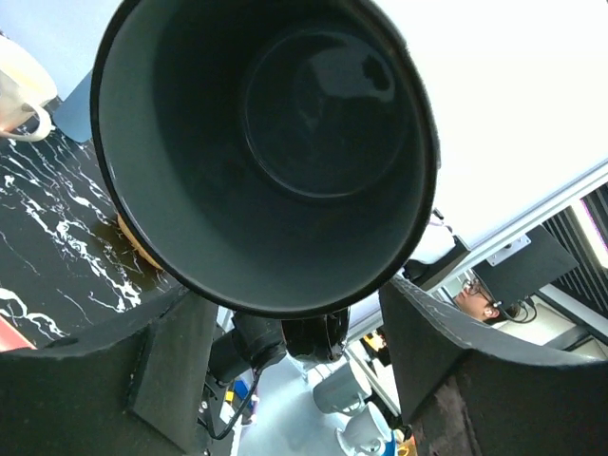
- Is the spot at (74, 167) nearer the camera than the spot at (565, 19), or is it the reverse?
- The spot at (74, 167)
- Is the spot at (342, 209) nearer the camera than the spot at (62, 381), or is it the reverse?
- The spot at (62, 381)
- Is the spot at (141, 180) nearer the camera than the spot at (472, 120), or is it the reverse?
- The spot at (141, 180)
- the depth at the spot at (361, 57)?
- Around 0.130 m
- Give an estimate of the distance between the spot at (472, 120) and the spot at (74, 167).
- Around 0.752 m
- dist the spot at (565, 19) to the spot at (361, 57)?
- Around 0.850 m
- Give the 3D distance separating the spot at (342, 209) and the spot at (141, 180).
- Around 0.070 m
